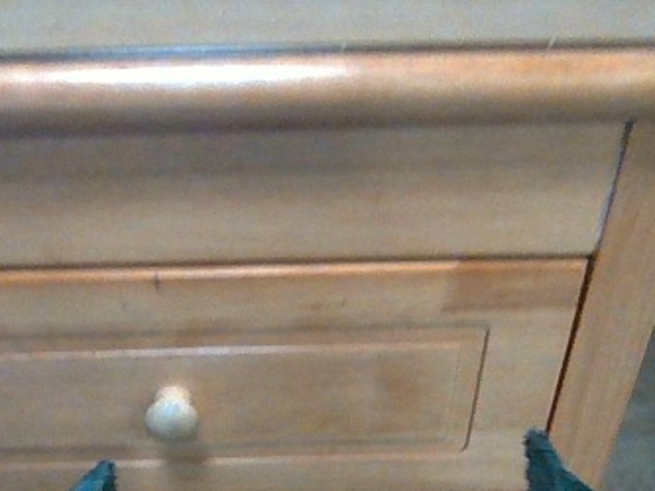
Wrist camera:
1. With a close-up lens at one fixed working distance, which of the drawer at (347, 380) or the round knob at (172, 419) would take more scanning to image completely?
The drawer.
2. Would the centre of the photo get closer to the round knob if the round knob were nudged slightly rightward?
Yes.
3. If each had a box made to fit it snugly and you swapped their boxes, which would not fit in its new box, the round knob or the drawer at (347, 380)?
The drawer.
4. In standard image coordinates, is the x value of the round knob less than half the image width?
Yes.
